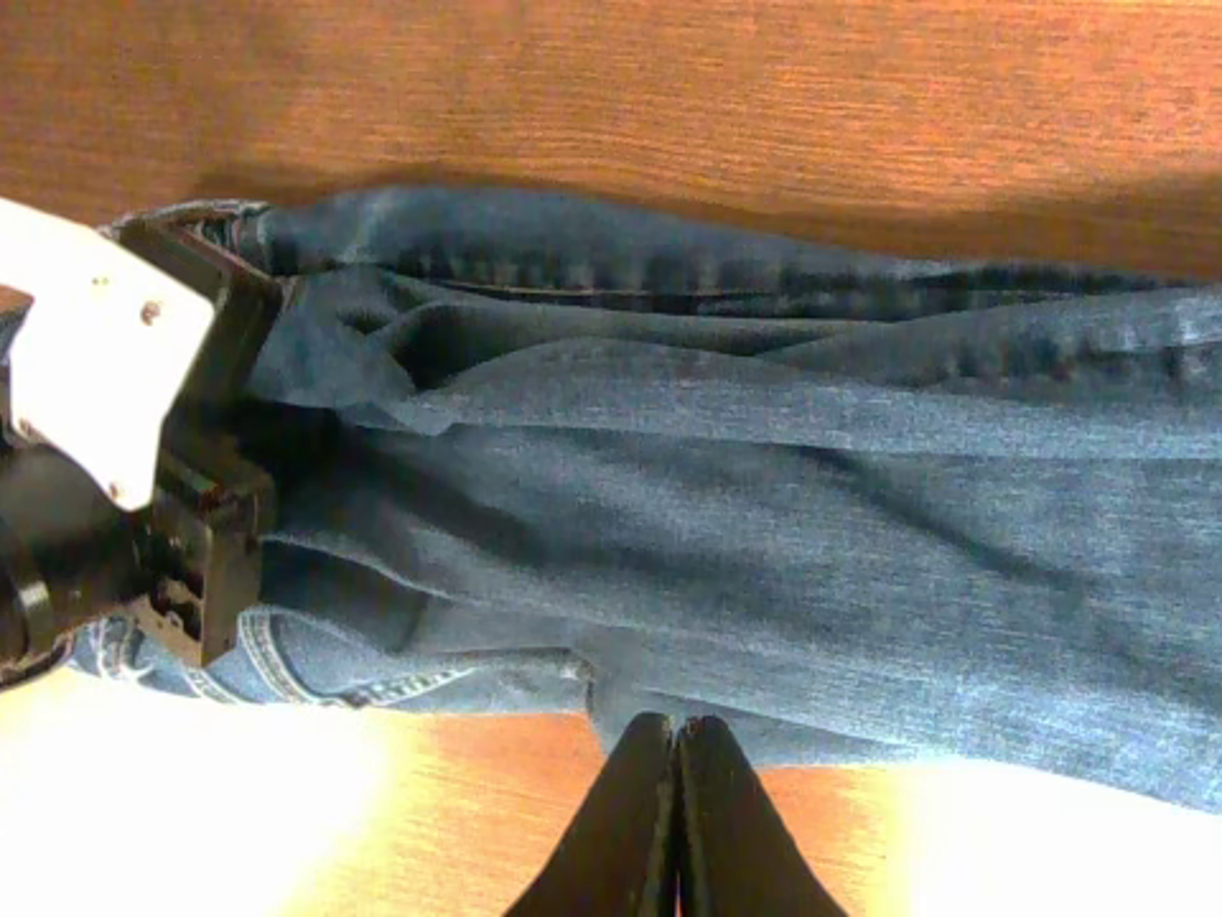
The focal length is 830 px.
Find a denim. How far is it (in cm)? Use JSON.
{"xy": [912, 510], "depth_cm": 27.1}
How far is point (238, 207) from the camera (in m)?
0.346
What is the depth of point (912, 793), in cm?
34.0
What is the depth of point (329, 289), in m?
0.321
